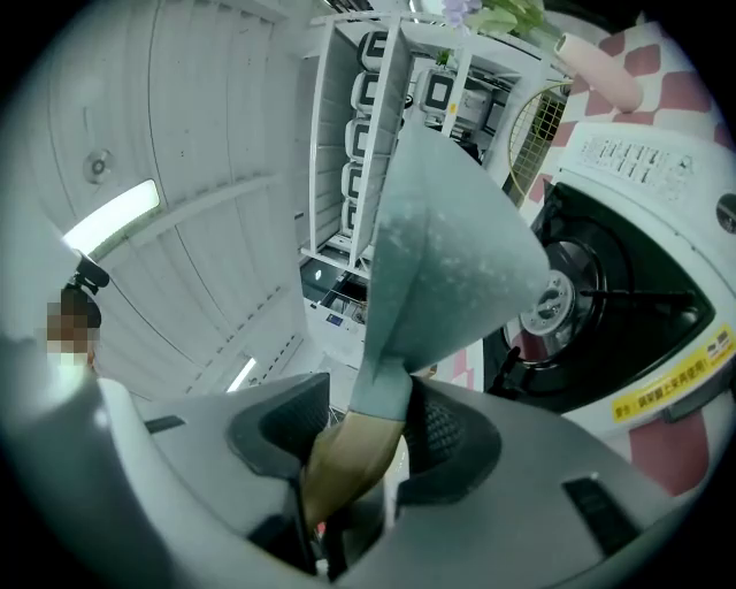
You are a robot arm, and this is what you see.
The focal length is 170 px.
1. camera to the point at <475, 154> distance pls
1213 millimetres.
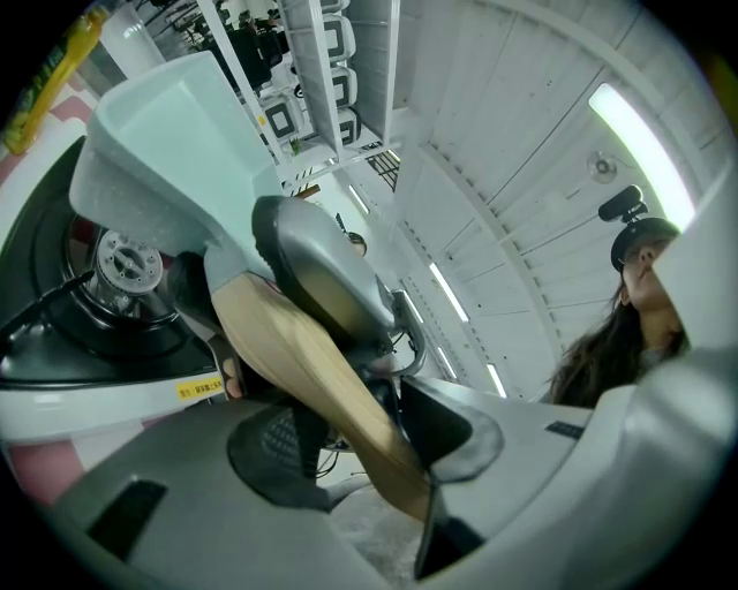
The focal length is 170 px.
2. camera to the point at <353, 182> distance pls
5035 millimetres.
